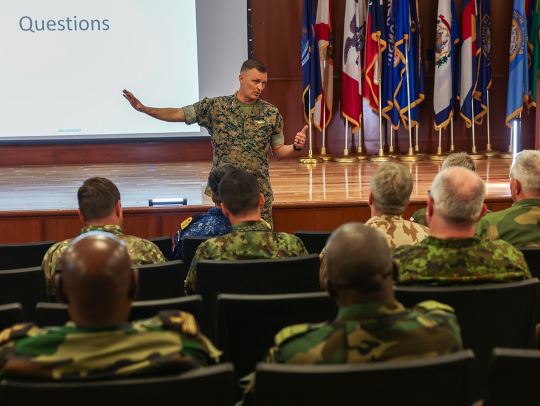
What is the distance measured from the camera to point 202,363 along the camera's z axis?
323 centimetres

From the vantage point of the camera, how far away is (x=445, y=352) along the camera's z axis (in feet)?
10.6

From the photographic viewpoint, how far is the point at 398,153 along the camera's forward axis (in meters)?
16.5

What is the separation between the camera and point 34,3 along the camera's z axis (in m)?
13.8

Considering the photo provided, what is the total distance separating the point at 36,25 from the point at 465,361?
11563 mm

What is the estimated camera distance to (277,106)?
16377mm

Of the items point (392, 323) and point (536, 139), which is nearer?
point (392, 323)

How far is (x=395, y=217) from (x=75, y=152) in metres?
10.6

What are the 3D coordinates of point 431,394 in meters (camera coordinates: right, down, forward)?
(0.36, 0.43, 3.06)

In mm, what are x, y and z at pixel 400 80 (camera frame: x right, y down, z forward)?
(1508, -1410, 15813)

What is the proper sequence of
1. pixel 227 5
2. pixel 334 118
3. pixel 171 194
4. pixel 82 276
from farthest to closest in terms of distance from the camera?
1. pixel 334 118
2. pixel 227 5
3. pixel 171 194
4. pixel 82 276

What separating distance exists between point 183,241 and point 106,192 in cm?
83

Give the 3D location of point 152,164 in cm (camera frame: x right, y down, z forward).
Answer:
(-135, -45, 1571)

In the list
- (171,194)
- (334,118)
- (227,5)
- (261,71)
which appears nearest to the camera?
(261,71)

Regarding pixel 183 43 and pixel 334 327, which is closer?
pixel 334 327

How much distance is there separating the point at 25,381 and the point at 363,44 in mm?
13453

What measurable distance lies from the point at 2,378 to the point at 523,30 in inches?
524

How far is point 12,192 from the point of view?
11.9 metres

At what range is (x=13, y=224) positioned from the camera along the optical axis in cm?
1005

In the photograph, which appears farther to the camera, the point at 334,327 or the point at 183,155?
the point at 183,155

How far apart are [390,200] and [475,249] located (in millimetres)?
1246

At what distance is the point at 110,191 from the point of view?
5.79m

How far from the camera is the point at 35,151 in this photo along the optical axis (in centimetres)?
1579
